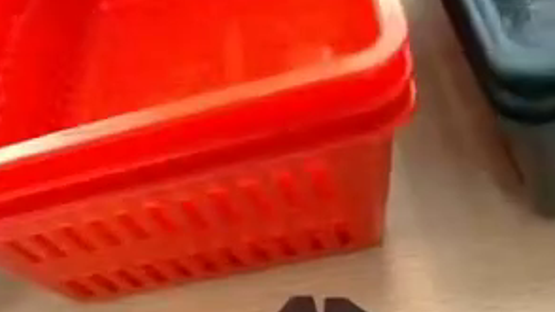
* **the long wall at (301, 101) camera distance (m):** Not in view
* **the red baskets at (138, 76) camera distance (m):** 0.216
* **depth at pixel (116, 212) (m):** 0.125
